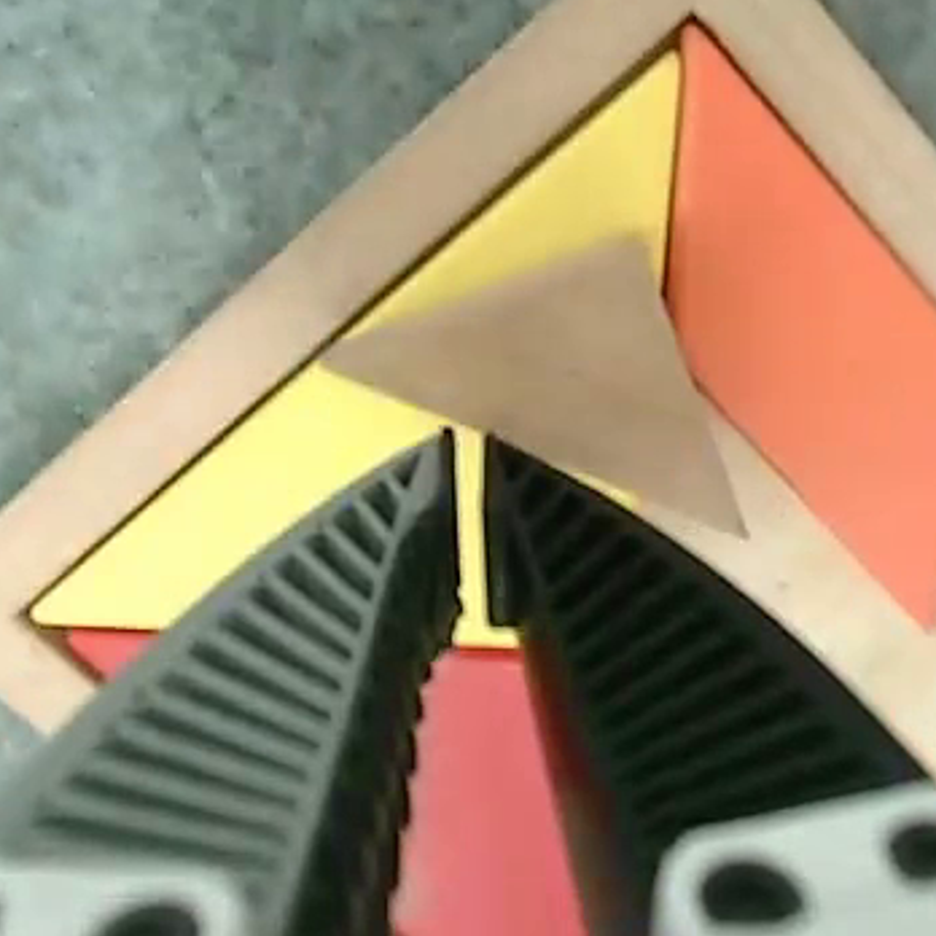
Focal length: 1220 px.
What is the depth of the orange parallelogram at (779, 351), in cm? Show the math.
Physical size: about 2.3 cm
Opposite edges: (715, 406), (891, 259)
Size in pixels = sqrt((891 - 715)^2 + (406 - 259)^2) = 229 px
Distance from the camera = focal length * physical size / size in pixels = 1220 * 2.3 / 229 = 12.3 cm
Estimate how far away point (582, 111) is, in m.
0.120
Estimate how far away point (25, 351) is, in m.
0.135
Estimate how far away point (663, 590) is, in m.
0.101
